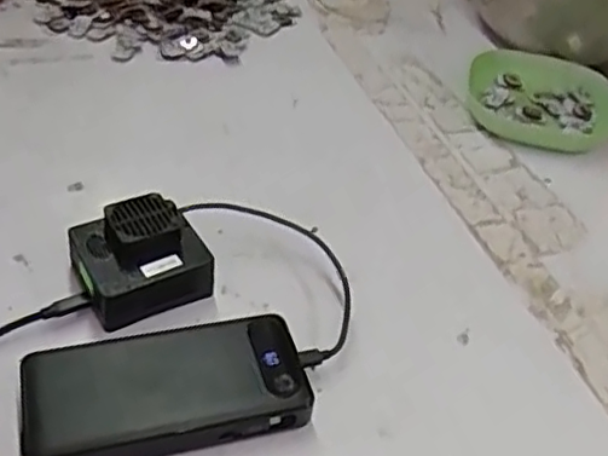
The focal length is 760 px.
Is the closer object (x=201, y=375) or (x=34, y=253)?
(x=201, y=375)

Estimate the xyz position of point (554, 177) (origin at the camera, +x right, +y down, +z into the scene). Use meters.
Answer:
(0.222, -0.045, 0.672)

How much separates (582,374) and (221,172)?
315mm

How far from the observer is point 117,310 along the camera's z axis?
1.557 ft

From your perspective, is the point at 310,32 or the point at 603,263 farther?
the point at 310,32

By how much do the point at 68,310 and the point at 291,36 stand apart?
0.455 m

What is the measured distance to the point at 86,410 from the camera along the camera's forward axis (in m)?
0.403

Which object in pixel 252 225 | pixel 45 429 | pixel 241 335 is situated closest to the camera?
pixel 45 429

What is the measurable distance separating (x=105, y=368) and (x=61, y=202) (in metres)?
0.191

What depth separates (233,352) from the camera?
44.5 cm

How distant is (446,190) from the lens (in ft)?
2.092

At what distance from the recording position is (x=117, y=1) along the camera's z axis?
0.807 meters

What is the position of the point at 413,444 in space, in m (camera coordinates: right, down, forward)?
(0.064, 0.125, 0.441)

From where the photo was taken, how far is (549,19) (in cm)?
78.3

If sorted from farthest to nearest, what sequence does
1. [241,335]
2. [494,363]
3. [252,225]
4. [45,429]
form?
1. [252,225]
2. [494,363]
3. [241,335]
4. [45,429]

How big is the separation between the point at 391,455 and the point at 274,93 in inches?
15.13

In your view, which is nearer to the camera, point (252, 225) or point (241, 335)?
point (241, 335)

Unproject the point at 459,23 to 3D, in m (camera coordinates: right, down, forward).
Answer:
(0.185, -0.242, 0.894)

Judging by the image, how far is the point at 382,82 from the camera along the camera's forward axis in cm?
77.4

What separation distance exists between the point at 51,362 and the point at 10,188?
19.0 centimetres

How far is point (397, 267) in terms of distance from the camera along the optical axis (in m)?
0.558

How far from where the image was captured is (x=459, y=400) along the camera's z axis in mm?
474

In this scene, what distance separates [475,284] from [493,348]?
60 millimetres
